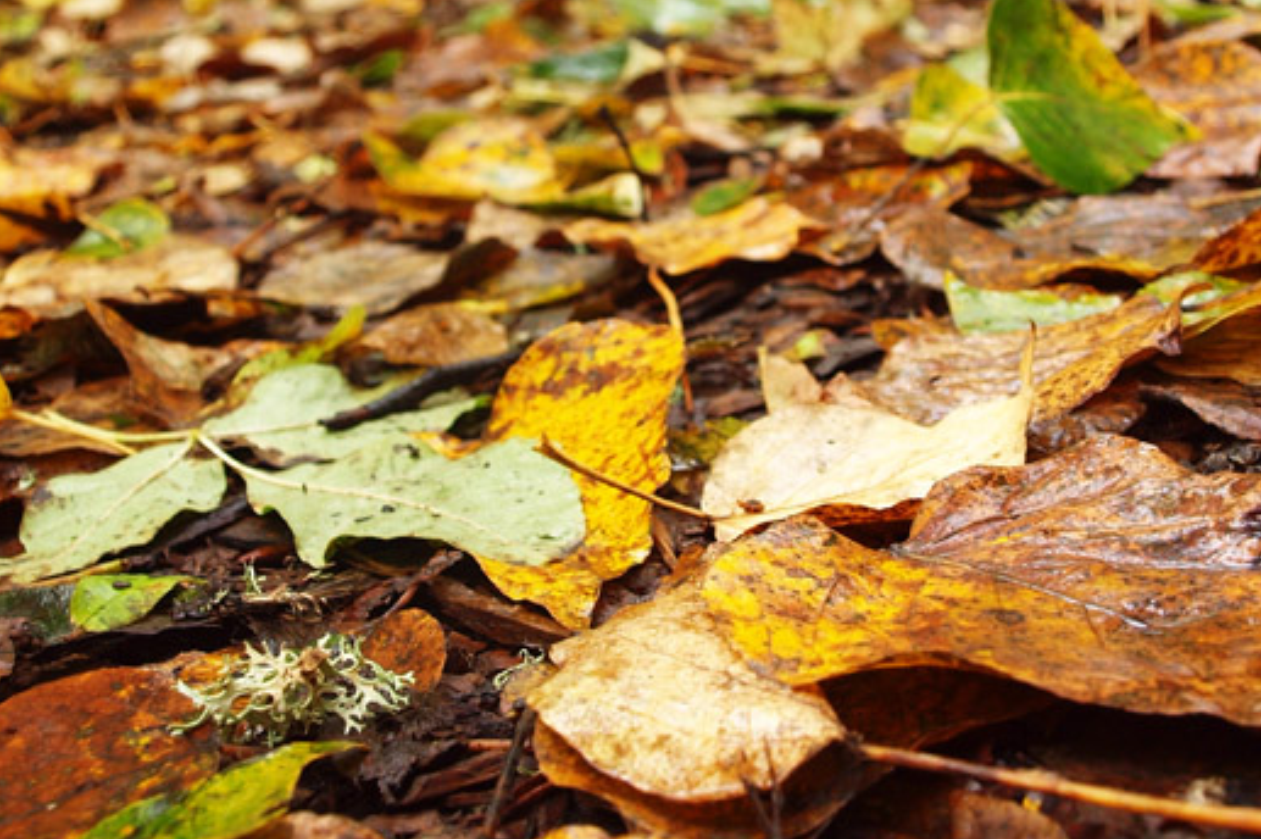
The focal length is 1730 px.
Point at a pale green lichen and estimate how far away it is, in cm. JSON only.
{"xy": [298, 691], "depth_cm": 17.7}
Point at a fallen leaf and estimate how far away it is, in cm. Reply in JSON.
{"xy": [676, 706], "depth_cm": 16.2}
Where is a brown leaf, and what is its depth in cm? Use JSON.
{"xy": [1093, 593], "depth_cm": 17.1}
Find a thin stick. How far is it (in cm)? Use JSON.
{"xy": [1157, 803], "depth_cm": 14.2}
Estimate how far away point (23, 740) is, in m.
0.179
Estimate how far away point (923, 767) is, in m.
0.153
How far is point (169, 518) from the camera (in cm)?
22.7
